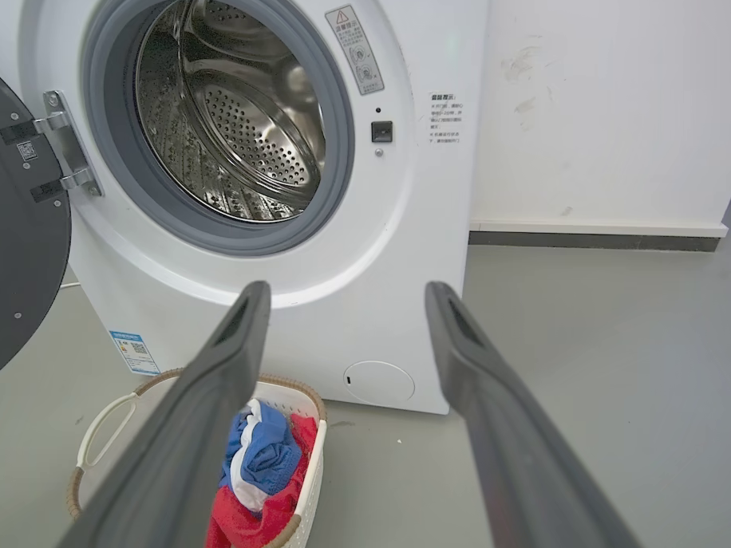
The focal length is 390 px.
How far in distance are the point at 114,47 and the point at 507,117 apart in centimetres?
81.8

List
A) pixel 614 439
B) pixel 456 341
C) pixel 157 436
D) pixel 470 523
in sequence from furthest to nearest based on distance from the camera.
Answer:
pixel 614 439 → pixel 470 523 → pixel 456 341 → pixel 157 436

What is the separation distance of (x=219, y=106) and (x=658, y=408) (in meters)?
1.01

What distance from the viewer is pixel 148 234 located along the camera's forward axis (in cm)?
56.0

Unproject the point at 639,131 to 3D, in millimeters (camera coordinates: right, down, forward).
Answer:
(625, -327, 917)

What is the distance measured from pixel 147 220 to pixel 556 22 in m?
0.89

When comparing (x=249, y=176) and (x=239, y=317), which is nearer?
(x=239, y=317)

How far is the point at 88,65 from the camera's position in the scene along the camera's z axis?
0.43m

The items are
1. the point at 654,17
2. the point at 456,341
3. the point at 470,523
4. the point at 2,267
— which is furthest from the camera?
the point at 654,17

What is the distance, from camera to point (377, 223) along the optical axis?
1.593ft

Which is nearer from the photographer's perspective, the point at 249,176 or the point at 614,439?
the point at 614,439

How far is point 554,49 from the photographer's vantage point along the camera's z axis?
0.85m

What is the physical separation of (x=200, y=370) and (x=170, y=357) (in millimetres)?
713

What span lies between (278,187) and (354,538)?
0.69 metres

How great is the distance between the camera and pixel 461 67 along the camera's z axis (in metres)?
0.36

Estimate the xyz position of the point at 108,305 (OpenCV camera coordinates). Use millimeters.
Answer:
(-445, 55, 645)

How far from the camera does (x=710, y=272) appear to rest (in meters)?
0.98

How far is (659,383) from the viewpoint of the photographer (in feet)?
2.38

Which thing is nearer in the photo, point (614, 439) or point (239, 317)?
point (239, 317)

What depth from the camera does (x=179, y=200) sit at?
0.58 meters

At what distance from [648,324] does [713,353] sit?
11.8cm

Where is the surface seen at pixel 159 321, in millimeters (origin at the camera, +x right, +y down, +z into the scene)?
(-351, 81, 642)

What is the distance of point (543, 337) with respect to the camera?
83.6 cm
